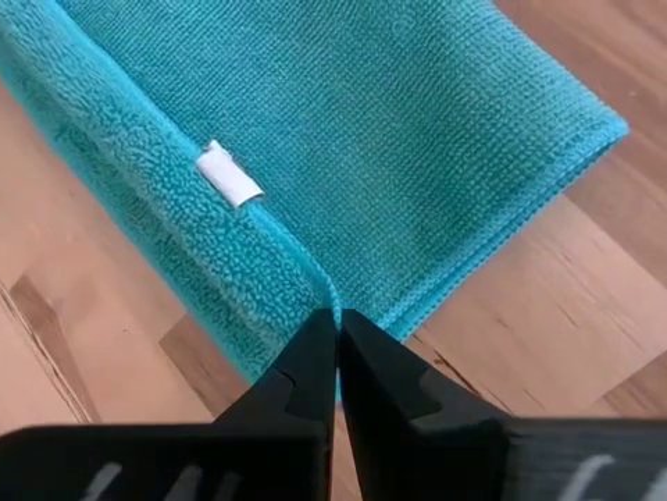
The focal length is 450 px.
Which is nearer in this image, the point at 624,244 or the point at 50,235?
the point at 624,244

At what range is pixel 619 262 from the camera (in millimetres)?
129

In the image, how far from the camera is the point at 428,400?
0.064 meters

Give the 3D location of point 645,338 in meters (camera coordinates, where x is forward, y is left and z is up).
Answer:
(0.127, -0.084, -0.024)

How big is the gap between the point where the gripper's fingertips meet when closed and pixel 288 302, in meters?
0.025

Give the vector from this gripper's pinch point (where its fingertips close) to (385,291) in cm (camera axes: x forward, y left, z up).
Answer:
(2.7, -1.3, 0.7)

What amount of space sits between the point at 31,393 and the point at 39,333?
0.025 m

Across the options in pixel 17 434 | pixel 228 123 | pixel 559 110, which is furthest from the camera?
pixel 228 123

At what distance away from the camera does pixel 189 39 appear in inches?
6.21

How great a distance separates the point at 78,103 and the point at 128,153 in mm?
29

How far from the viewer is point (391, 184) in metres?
0.139

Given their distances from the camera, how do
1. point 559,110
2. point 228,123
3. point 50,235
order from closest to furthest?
point 559,110 < point 228,123 < point 50,235

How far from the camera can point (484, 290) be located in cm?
13.7

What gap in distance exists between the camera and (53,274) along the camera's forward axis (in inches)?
6.85

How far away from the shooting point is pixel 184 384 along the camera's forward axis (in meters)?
0.159

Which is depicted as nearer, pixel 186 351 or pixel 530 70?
pixel 530 70

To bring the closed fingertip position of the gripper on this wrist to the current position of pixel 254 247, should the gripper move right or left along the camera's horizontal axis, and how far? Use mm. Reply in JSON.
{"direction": "left", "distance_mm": 26}

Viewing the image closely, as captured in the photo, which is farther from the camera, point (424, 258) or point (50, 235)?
point (50, 235)

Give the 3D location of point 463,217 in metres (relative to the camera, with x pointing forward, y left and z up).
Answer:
(0.131, -0.037, 0.009)

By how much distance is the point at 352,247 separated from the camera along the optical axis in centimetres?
14.0

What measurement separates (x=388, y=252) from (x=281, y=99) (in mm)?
62

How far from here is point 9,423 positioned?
178 millimetres

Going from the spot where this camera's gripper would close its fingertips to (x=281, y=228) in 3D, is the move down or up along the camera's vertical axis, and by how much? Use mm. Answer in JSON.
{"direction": "up", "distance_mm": 26}

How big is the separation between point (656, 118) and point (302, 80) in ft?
0.333

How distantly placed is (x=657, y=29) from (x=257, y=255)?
127 mm

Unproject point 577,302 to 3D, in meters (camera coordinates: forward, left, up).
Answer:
(0.131, -0.068, -0.015)

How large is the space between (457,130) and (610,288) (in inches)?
2.39
